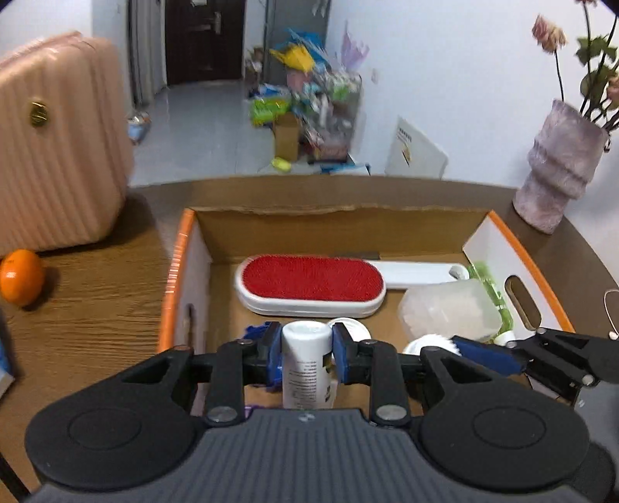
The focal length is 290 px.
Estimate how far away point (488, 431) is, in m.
0.045
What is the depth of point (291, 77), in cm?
217.6
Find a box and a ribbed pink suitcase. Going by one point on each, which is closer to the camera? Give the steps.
Box: pixel (286, 128), depth ~ 180.7 cm
Ribbed pink suitcase: pixel (80, 128), depth ~ 18.4 cm
Compare the depths: 18.4 < 180.7
Answer: ribbed pink suitcase
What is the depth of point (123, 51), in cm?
192.3
